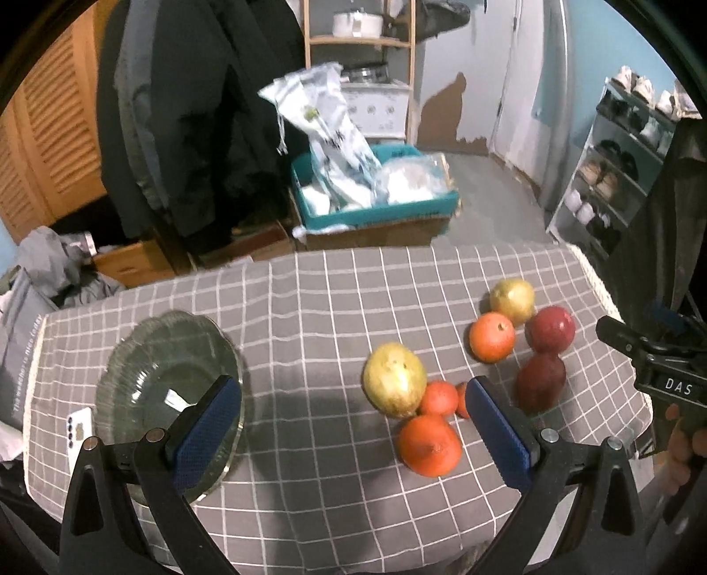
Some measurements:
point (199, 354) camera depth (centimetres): 29.3
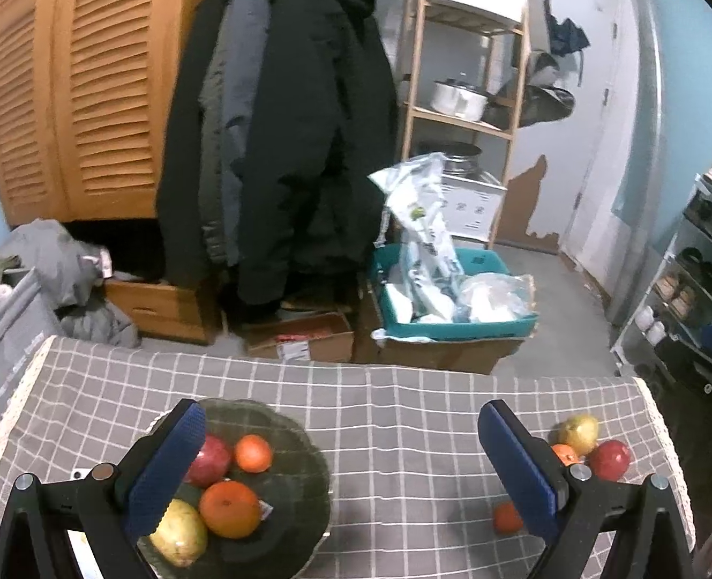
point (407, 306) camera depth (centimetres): 68.6
